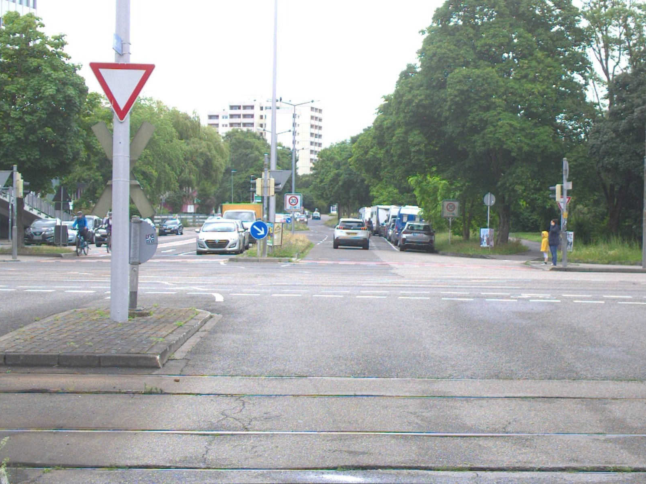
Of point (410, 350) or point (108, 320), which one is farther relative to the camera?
point (108, 320)

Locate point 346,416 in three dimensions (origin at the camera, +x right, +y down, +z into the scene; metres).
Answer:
(0.18, 1.33, 10.65)

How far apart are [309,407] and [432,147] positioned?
56.1m

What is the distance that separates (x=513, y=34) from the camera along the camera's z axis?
65.7 meters

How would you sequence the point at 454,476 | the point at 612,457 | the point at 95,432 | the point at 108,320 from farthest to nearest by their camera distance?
the point at 108,320 → the point at 95,432 → the point at 612,457 → the point at 454,476

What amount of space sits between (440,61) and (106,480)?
198ft

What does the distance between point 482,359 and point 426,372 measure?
1.09 metres

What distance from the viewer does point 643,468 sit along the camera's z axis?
8.66 m

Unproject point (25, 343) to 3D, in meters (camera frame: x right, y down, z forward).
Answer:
(-3.14, 1.07, 14.60)

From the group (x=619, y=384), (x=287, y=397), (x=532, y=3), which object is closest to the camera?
(x=287, y=397)

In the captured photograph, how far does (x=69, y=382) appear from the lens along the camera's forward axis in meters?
12.5

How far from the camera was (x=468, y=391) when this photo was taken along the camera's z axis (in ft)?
40.8

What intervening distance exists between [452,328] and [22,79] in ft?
118

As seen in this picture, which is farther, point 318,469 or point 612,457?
point 612,457

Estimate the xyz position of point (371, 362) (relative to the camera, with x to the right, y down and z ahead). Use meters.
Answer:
(0.50, 1.24, 14.35)

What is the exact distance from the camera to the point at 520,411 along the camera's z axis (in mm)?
11085

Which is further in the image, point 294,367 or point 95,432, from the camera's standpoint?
point 294,367

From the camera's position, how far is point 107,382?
12.6 meters

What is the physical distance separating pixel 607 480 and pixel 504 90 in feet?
188

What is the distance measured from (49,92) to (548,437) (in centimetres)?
4311

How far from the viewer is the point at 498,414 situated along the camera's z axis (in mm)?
10858

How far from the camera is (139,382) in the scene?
1264cm

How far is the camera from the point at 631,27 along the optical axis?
2516 inches
